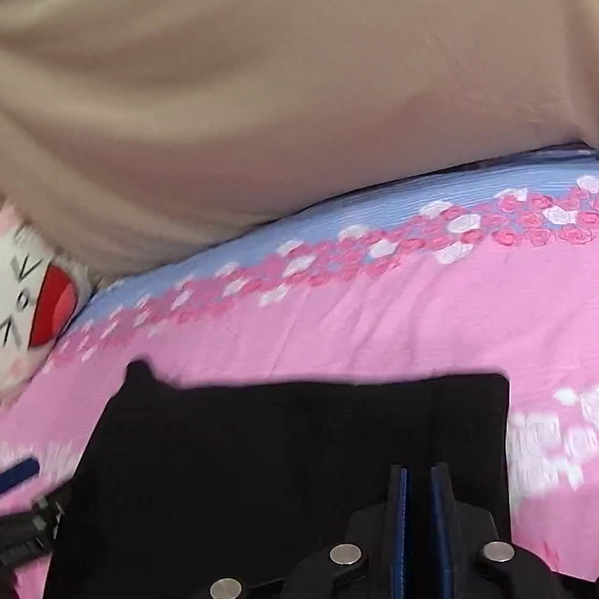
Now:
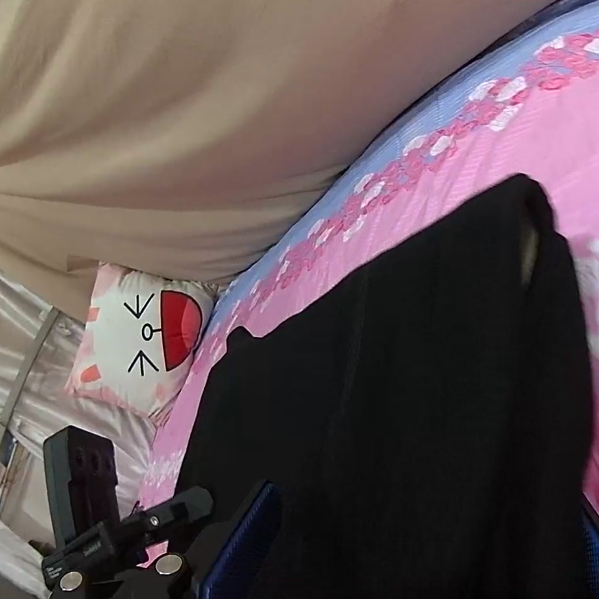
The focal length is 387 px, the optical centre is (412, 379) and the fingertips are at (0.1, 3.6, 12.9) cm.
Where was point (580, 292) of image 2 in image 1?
[506, 458]
